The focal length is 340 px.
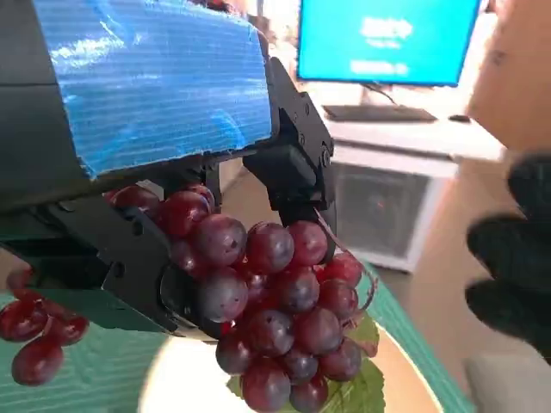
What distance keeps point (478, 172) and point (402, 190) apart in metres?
2.361

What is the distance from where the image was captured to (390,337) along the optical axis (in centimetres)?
32.6

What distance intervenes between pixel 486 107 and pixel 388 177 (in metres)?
3.121

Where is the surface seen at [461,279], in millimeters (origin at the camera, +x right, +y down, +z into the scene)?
(1015, 384, 1823)

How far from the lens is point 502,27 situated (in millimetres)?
3487

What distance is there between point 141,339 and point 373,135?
102.2cm

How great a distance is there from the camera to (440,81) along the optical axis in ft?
4.053

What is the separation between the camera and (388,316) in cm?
43.0

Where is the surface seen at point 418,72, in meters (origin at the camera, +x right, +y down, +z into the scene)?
(0.530, -0.499, 1.229)

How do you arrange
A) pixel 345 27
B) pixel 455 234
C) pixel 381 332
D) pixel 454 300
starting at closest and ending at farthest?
pixel 381 332 < pixel 345 27 < pixel 454 300 < pixel 455 234

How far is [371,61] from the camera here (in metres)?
1.220

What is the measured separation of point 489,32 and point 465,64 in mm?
3243

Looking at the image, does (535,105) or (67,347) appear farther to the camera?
(535,105)

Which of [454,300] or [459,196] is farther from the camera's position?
[459,196]

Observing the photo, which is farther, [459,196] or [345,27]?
[459,196]

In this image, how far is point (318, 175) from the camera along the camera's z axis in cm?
14.3

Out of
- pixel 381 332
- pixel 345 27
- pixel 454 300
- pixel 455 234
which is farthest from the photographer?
pixel 455 234

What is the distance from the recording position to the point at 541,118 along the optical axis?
3338 mm

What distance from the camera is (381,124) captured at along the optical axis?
1233mm

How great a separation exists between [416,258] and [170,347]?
1697 millimetres

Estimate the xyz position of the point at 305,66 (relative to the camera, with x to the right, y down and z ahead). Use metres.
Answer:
(0.113, -0.519, 1.229)

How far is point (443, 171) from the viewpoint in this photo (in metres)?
1.187

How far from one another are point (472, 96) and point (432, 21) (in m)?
3.430
